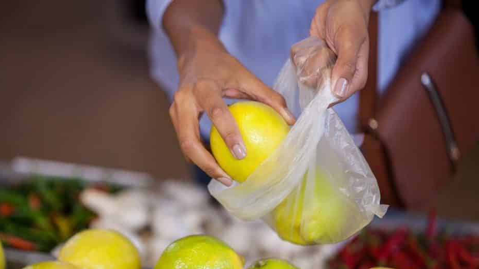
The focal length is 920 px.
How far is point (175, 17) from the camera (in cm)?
105.2
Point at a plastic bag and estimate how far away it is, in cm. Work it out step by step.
Pixel: (308, 164)
Edges: (305, 244), (314, 38)
Span in pixels = sqrt((314 - 305)^2 + (244 - 38)^2) = 206 px
Real span ≈ 18.6 cm
Depth = focal length * real span / span in pixels = 920 * 18.6 / 206 = 83.1 cm
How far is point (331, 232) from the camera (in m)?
0.835
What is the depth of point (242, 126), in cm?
81.3
